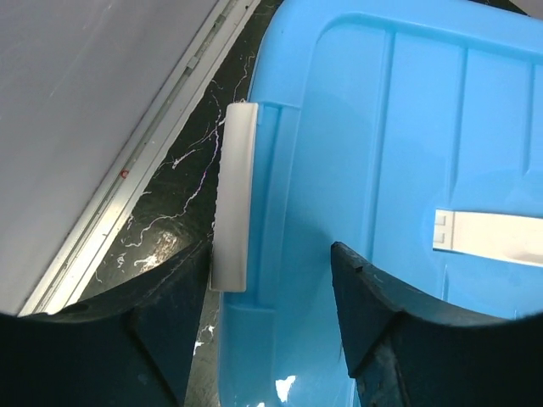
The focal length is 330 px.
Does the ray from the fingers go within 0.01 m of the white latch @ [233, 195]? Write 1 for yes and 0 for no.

0

